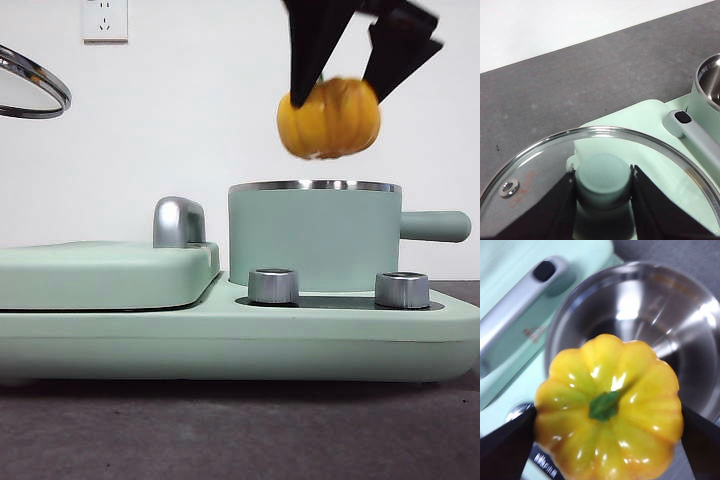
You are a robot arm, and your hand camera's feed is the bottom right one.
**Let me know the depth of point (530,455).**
Around 258 mm.

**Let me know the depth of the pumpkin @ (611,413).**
Around 108 mm.

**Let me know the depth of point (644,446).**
Around 103 mm.

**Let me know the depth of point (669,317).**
Around 212 mm.

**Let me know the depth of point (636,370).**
Around 113 mm.

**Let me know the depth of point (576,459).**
Around 103 mm.

